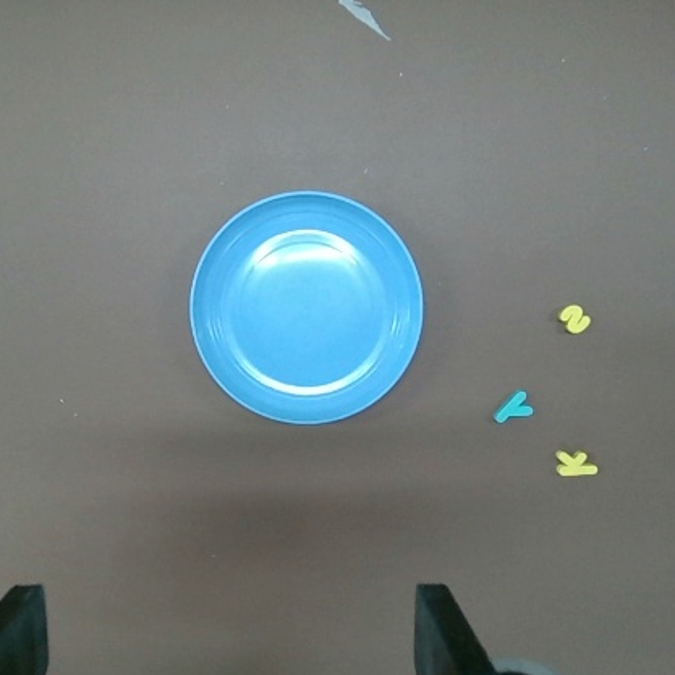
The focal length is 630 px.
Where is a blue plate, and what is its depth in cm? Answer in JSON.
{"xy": [308, 285], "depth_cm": 54.8}
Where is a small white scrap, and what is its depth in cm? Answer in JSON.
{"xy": [352, 5], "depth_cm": 52.8}
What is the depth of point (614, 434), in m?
0.555
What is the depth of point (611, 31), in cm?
51.8
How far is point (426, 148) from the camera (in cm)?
53.7
